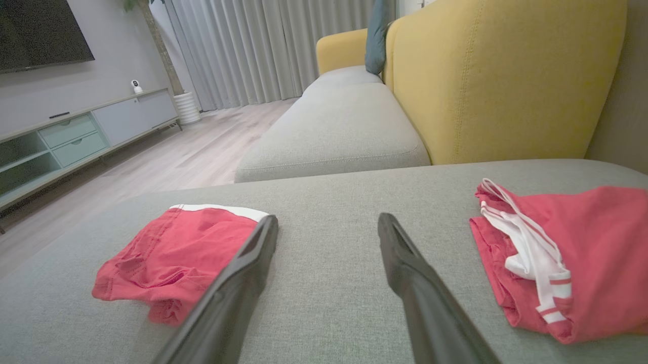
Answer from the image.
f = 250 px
the surface at (375, 153) or the surface at (64, 228) nearer camera	the surface at (375, 153)
garment visible	true
distance camera to the surface at (93, 31)	2265 mm
